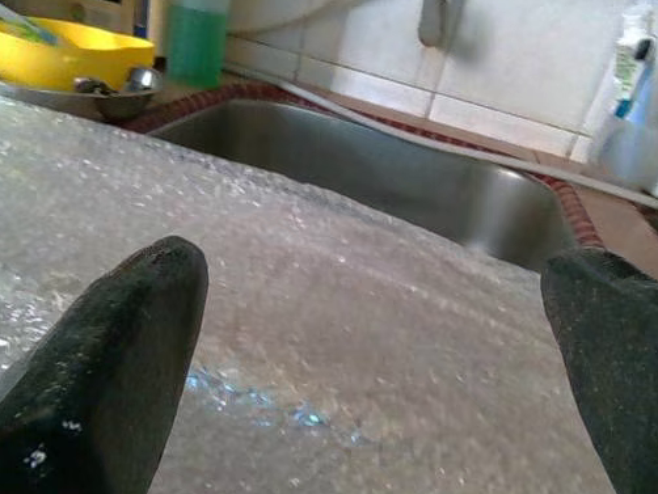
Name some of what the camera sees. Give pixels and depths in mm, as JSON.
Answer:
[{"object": "wrap", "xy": [306, 315], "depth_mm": 238}]

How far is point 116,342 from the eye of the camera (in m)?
0.066

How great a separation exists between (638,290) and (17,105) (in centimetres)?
42.2

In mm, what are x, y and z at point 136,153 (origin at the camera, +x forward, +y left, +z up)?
(343, 126, 61)

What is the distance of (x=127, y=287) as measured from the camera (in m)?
0.076

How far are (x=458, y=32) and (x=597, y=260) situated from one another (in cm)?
65.9

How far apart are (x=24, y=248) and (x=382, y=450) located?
7.03 inches

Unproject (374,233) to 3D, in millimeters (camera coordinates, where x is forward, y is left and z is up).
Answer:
(313, -26, 9)

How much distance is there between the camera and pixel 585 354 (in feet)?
0.286

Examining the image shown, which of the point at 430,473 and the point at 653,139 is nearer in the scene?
the point at 430,473

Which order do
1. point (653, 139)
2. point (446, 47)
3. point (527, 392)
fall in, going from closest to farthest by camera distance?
point (527, 392) → point (653, 139) → point (446, 47)

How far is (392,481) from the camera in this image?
192 mm

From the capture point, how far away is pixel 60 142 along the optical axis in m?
0.337

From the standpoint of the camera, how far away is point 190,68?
584 millimetres

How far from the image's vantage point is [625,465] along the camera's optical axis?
7.7 centimetres

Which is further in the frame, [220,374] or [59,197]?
[59,197]

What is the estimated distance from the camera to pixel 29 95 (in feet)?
1.269

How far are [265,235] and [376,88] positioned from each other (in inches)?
19.62
